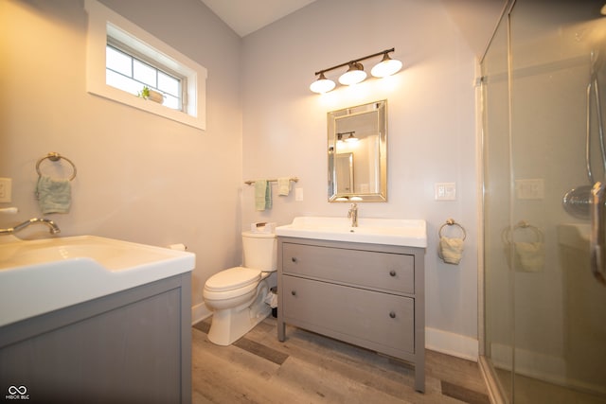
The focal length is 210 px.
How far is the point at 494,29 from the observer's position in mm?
1234

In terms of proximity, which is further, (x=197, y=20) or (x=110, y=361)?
(x=197, y=20)

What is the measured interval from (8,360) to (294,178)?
176 centimetres

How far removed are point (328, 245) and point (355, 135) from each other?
0.98m

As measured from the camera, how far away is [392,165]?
1.66m

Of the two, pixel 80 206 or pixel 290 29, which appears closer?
pixel 80 206

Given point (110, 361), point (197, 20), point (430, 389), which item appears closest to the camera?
point (110, 361)

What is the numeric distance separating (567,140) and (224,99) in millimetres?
2489

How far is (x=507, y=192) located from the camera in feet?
3.79

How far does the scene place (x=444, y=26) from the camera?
1.48 metres

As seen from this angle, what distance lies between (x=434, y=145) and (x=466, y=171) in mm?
278

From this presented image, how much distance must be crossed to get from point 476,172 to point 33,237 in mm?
2627

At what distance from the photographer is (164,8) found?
1647 mm

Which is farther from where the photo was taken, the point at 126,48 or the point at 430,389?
the point at 126,48

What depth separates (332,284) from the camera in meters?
1.36

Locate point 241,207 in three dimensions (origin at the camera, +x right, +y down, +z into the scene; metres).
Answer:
(-0.69, 0.06, 2.36)

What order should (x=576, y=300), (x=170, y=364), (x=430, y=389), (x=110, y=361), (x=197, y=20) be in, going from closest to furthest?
(x=110, y=361)
(x=170, y=364)
(x=576, y=300)
(x=430, y=389)
(x=197, y=20)

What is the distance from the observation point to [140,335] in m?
0.65

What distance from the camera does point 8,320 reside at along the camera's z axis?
1.42ft

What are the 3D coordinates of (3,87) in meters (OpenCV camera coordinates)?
(-1.46, -0.56, 1.02)

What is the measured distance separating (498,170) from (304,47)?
1.89 m

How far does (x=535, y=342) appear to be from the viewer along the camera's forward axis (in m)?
0.99

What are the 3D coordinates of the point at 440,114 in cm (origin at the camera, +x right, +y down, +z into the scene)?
(99, -63, 150)
